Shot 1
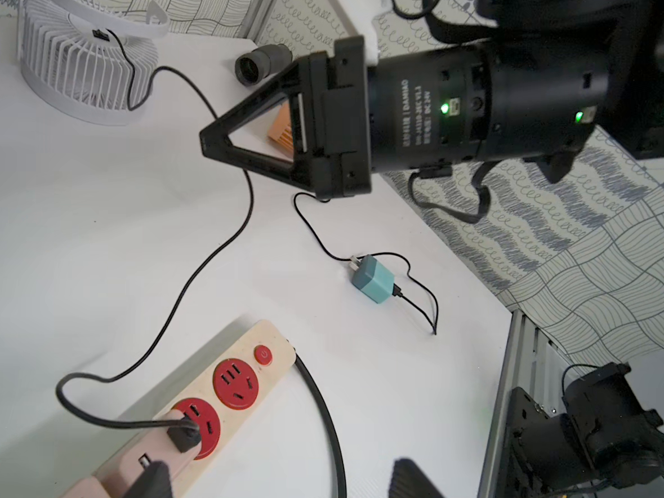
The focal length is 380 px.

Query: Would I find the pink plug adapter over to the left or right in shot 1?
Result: left
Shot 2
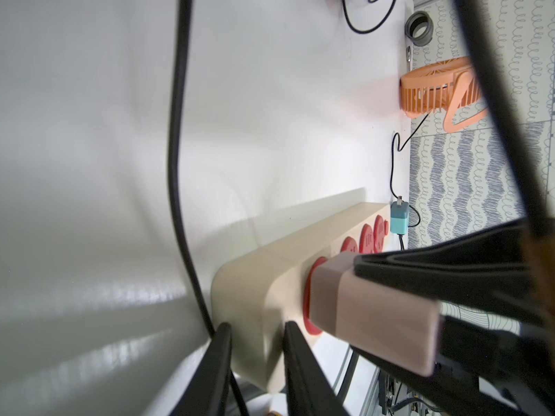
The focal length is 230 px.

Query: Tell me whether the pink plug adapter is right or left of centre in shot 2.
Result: right
